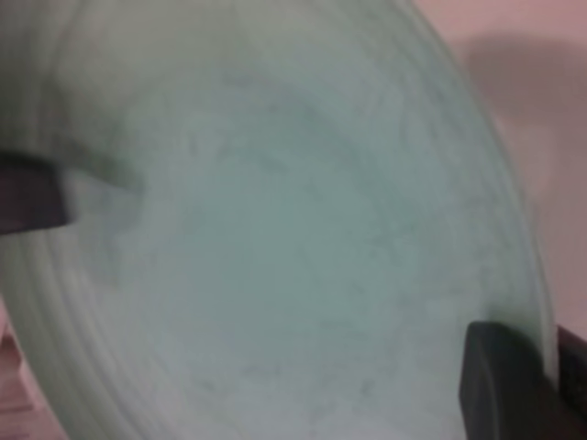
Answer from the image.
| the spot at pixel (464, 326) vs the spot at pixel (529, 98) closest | the spot at pixel (464, 326) |
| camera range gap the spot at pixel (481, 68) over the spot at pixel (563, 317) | 0.030 meters |
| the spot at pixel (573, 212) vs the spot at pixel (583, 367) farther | the spot at pixel (573, 212) |
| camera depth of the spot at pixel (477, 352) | 0.110 meters |
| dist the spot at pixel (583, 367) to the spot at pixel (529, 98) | 0.134 meters |
